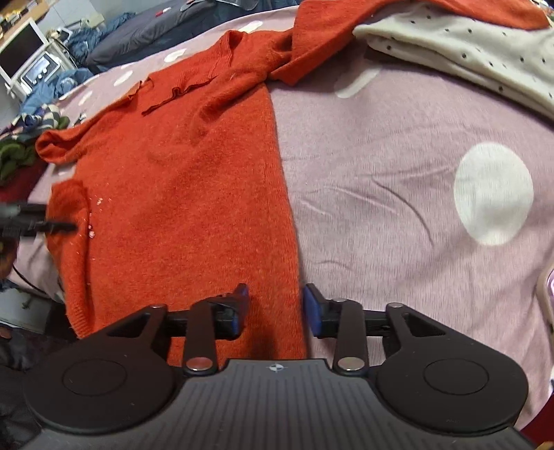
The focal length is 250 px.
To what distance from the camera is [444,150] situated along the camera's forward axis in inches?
5.39

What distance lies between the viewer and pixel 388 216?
0.15 meters

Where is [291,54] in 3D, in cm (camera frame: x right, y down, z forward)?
(1.6, -20.4, 25.9)

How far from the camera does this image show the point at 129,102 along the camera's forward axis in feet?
1.30

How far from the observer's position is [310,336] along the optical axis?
0.421 feet

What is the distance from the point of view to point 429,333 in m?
0.07

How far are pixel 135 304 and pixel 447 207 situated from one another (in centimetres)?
22.6

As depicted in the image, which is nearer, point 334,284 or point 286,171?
point 334,284

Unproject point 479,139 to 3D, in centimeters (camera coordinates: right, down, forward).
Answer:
(13.6, -5.8, 12.8)

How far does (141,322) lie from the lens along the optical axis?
7.7 centimetres

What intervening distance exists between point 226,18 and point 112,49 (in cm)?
88.3

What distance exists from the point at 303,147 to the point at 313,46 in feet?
0.42

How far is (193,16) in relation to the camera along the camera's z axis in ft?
2.50

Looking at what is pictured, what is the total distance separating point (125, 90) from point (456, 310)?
2.391ft

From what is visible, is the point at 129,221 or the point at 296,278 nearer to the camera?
the point at 296,278

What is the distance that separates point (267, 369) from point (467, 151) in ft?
0.55

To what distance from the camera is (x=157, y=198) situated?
9.21 inches

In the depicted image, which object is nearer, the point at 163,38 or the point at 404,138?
the point at 404,138

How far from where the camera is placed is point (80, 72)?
0.73 m

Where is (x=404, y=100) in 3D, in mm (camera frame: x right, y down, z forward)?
(98, -97, 165)

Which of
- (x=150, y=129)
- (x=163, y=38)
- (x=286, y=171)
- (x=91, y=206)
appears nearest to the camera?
(x=286, y=171)

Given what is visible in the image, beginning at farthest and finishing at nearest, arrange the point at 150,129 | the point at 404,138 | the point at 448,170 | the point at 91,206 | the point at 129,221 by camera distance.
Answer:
the point at 150,129 → the point at 91,206 → the point at 129,221 → the point at 404,138 → the point at 448,170

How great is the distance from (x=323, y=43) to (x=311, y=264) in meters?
0.21
